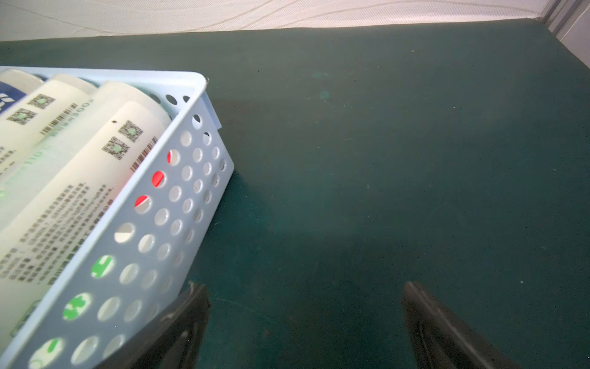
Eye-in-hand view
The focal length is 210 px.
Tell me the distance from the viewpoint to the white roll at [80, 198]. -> 120 mm
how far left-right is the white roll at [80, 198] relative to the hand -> left by 132 mm
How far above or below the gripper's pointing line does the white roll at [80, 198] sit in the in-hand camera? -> up by 26 mm
